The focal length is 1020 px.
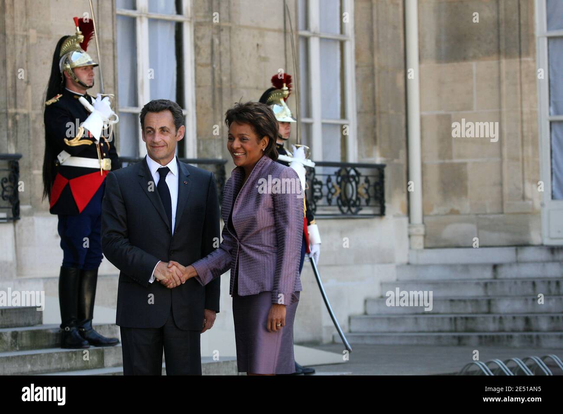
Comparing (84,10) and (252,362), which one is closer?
(252,362)

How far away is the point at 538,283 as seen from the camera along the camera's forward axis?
10.3 meters

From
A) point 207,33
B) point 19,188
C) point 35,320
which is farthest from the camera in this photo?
point 207,33

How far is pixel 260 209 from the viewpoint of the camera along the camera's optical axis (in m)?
4.30

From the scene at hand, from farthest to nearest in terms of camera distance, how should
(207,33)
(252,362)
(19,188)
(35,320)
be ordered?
1. (207,33)
2. (19,188)
3. (35,320)
4. (252,362)

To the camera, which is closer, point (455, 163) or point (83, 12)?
point (83, 12)

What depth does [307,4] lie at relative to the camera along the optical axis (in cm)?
1086

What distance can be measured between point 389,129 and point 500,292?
2.19 m

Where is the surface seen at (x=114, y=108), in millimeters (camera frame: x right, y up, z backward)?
(-1486, 877, -9047)

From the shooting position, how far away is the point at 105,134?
657cm

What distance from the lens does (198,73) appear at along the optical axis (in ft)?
32.3

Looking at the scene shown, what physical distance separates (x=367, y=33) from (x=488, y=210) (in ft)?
7.75

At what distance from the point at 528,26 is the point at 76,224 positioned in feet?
21.7

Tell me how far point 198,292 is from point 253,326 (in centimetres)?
32

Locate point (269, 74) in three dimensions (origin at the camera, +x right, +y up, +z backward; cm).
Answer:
(-12, 134, -1023)

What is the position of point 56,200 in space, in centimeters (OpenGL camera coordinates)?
(-140, 4, -633)

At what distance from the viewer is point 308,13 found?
35.6 ft

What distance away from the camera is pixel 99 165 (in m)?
6.42

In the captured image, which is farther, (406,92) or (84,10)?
(406,92)

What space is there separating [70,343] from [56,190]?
3.15 ft

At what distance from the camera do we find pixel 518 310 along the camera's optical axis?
33.3 feet

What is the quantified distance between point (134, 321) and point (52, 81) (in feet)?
8.56

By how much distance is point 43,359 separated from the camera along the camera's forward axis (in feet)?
20.3
